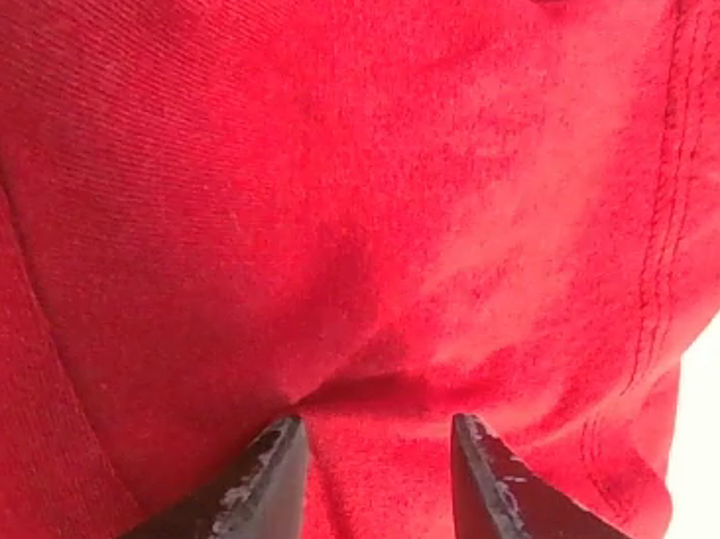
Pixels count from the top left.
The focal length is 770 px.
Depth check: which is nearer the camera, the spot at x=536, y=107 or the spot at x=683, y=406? The spot at x=536, y=107, it seems.
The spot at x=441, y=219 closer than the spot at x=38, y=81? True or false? false
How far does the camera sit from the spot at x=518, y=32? Maybe 6.0 in.
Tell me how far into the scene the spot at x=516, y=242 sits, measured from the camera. The depth is 6.7 in.
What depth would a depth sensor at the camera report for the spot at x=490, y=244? Maybe 6.5 in.
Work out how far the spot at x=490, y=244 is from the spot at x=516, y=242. Looks like 0.3 in.
